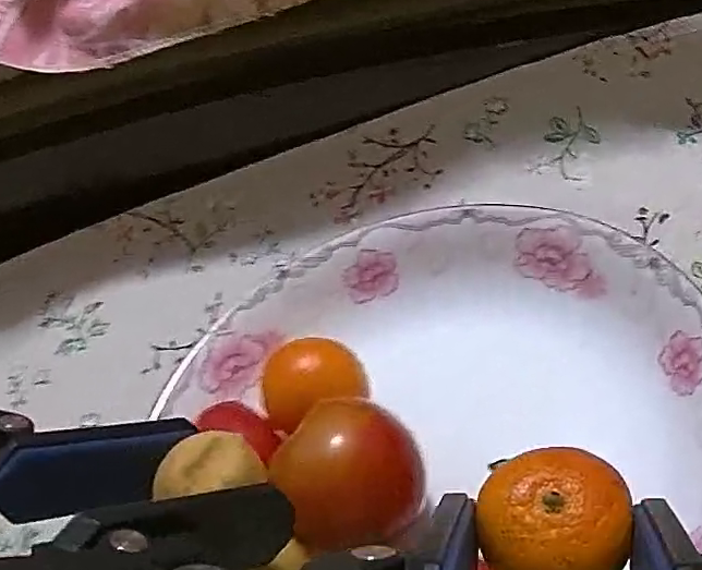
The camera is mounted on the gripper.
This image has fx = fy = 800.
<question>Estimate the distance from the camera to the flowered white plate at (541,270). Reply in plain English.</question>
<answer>Roughly 26.2 cm.</answer>
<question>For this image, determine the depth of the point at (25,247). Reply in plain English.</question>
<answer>That's 42.9 cm.</answer>
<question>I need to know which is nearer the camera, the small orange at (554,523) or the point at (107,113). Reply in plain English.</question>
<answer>Going with the small orange at (554,523).</answer>
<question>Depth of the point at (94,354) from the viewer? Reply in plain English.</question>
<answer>Estimated at 34.7 cm.</answer>
